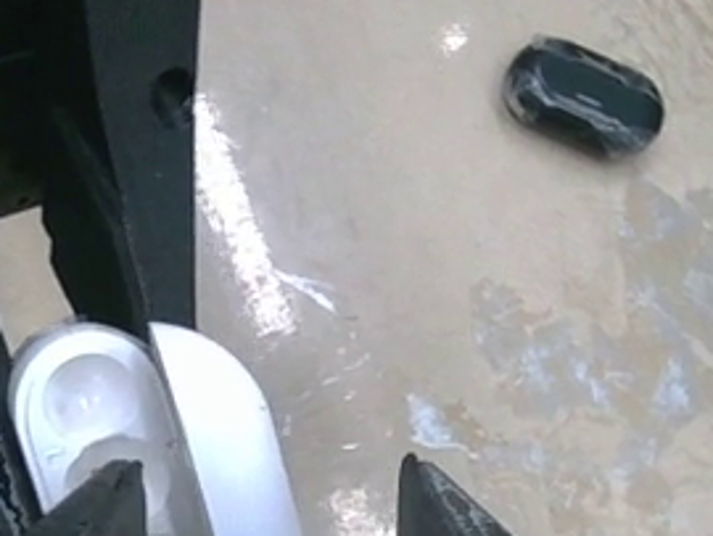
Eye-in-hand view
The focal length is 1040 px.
farther one between the surface at column 236, row 524 and the surface at column 709, row 521 = The surface at column 709, row 521
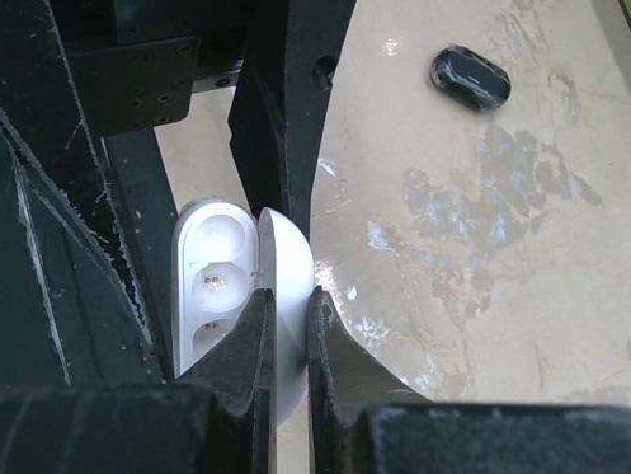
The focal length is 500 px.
farther one between the surface at column 291, row 319 and the surface at column 575, row 177 = The surface at column 575, row 177
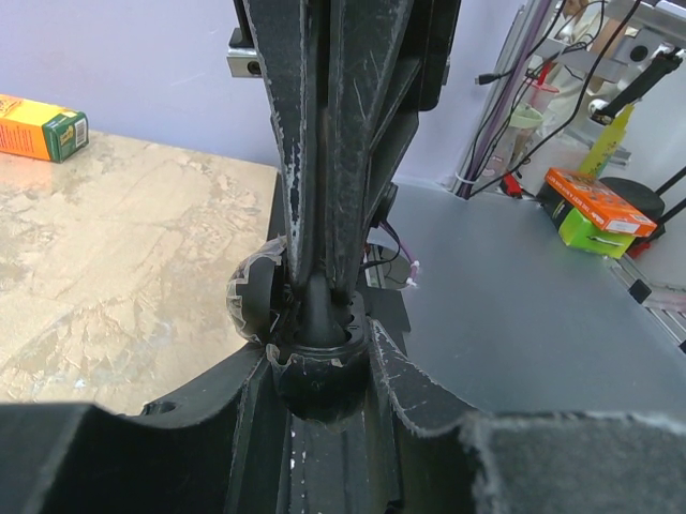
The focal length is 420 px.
farther one between the surface at column 74, row 241 and the surface at column 623, row 39 = The surface at column 623, row 39
